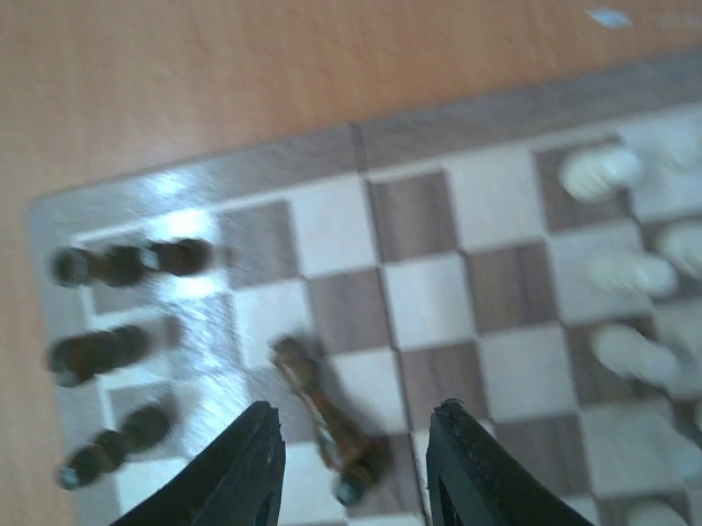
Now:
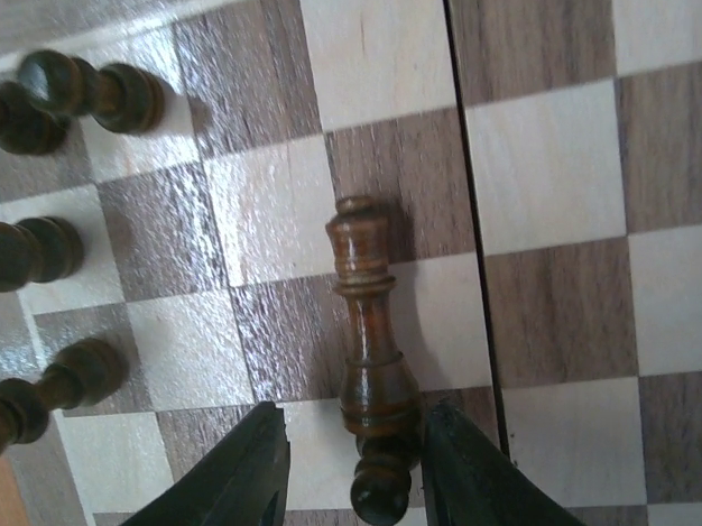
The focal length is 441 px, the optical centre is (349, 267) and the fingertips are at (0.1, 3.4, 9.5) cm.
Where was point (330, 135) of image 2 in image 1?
[307, 280]
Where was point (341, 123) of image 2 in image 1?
[313, 273]
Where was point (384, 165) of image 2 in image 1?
[338, 296]
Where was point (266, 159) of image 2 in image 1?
[269, 293]
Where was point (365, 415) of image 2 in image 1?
[332, 454]
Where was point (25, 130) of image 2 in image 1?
[124, 274]
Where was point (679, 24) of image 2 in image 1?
[490, 225]
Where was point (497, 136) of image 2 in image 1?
[400, 282]
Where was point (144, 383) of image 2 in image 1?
[180, 436]
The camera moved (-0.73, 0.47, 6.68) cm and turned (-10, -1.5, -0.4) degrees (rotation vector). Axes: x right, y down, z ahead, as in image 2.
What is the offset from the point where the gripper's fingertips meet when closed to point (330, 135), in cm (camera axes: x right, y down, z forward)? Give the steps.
Same point in image 1: (307, 280)
Lens distortion: small
Corrected for the turn = (307, 280) rotated by (10, 1.5, 0.4) degrees = (318, 202)
Shift in y = 202 - 135 = 67 px
Pixels from centre = 202 - 267 = -65 px
Depth = (focal length * move down - pixels from centre * move ahead) / shift = (441 * 0.47 - (-65) * 6.68) / 67 = (207.27 - (-434.2)) / 67 = 641.47 / 67 = 9.6 cm
Right of the camera = (x - centre x) * depth / focal length = (330 - 349) * 9.6 / 441 = -0.4 cm
Down from the camera = (y - centre y) * depth / focal length = (135 - 267) * 9.6 / 441 = -2.9 cm
Offset = (right, down, depth) - fingertips = (-0.4, -2.9, 9.6) - (0.1, 3.4, 9.5) = (-0.5, -6.3, 0.1) cm
If I closed now, would that point be between the fingertips? no
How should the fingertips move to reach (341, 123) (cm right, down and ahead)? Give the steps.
Same point in image 1: (313, 273)
Lens distortion: small
Corrected for the turn = (313, 273) rotated by (10, 1.5, 0.4) degrees = (324, 195)
Shift in y = 195 - 123 = 72 px
Pixels from centre = 195 - 267 = -72 px
Depth = (focal length * move down - pixels from centre * move ahead) / shift = (441 * 0.47 - (-72) * 6.68) / 72 = (207.27 - (-480.96)) / 72 = 688.23 / 72 = 9.6 cm
Right of the camera = (x - centre x) * depth / focal length = (341 - 349) * 9.6 / 441 = -0.2 cm
Down from the camera = (y - centre y) * depth / focal length = (123 - 267) * 9.6 / 441 = -3.1 cm
Offset = (right, down, depth) - fingertips = (-0.2, -3.1, 9.6) - (0.1, 3.4, 9.5) = (-0.3, -6.5, 0.1) cm
If I closed now, would that point be between the fingertips? no
